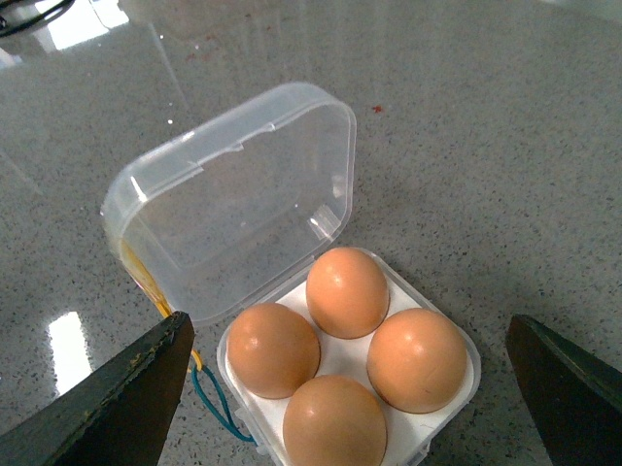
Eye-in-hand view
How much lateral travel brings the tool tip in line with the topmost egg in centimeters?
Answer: 0.8 centimetres right.
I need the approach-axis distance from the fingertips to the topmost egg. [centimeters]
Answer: 7.2 centimetres.
